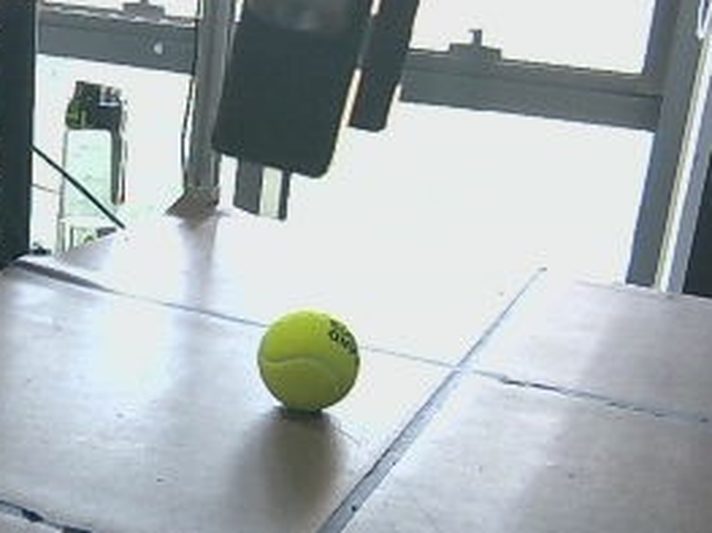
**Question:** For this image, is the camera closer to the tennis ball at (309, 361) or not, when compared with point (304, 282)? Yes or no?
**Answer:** Yes.

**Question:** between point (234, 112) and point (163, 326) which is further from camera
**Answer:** point (163, 326)

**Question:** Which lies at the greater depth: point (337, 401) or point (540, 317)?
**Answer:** point (540, 317)

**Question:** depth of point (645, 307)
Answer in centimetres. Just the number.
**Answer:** 124.4

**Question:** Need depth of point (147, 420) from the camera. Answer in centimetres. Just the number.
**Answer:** 77.8

